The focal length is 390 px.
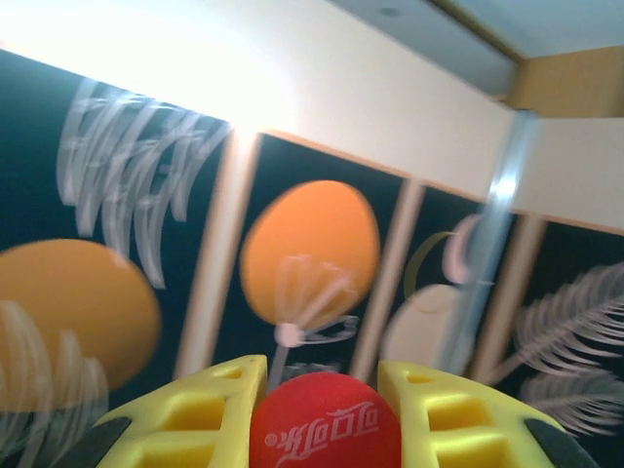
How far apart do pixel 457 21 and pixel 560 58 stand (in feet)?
2.626

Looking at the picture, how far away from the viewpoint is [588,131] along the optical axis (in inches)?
28.99

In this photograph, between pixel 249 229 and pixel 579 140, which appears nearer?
pixel 249 229

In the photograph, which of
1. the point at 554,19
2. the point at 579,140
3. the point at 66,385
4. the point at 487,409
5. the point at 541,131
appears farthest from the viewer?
the point at 554,19

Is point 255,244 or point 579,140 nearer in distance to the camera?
point 255,244

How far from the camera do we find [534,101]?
281.2 cm

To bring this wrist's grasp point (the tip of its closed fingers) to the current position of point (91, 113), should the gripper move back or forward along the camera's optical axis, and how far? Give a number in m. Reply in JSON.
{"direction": "forward", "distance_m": 0.341}

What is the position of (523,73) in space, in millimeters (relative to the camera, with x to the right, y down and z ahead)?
(1614, -1232, 2894)

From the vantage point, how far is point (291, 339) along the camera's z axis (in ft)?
2.187

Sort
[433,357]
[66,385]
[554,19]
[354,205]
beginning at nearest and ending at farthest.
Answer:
[66,385] → [354,205] → [433,357] → [554,19]

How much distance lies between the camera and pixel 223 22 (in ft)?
1.587

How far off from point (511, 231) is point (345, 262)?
40.7 centimetres

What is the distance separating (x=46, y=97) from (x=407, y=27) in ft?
8.417

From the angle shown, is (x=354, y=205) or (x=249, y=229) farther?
(x=354, y=205)

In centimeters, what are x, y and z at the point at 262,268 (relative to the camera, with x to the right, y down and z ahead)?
(-7.4, 5.0, 60.2)

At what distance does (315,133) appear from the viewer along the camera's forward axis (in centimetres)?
58.9

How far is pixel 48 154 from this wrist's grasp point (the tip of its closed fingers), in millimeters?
458

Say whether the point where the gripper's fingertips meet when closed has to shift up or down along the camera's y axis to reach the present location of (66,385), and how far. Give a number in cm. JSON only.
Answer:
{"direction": "down", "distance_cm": 15.9}

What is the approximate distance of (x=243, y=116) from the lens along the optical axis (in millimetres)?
526

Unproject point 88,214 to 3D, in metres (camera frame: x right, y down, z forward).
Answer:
(-0.266, -0.025, 0.459)

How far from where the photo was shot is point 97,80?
16.94 inches

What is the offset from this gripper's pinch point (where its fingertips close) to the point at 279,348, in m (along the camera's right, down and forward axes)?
(-0.054, 0.157, 0.564)

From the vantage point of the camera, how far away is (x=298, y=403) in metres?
0.079

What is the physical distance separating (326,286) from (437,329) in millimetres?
353

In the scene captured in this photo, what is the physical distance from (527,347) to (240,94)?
2.384ft

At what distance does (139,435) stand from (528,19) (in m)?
3.150

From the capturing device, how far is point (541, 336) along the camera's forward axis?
758mm
